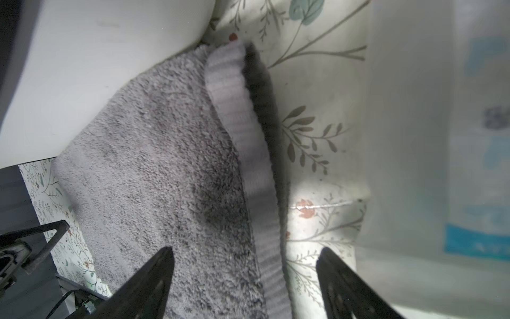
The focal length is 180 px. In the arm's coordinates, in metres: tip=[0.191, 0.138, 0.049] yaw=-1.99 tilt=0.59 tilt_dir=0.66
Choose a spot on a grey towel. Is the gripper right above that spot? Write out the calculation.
Grey towel: at (167, 176)
Where the gripper would land: (252, 246)
Gap right in the image ≈ -0.058 m
Gap up in the image ≈ 0.032 m
Image right, in the arm's axes = (cos(yaw), sin(yaw)) = (cos(-1.99), sin(-1.99)) = (-0.407, -0.913)
Image up, in the arm's axes = (-sin(yaw), cos(yaw)) = (0.913, -0.407)
Move = gap right * image right + gap up * image up = -0.058 * (-0.407, -0.913) + 0.032 * (0.913, -0.407) = (0.053, 0.040) m
Goal = tip + move = (0.191, 0.138) + (0.053, 0.040) = (0.244, 0.178) m
Distance to move = sqrt(0.053^2 + 0.040^2) = 0.066 m
Lined up (within 0.02 m)? 0.066 >= 0.02, so no
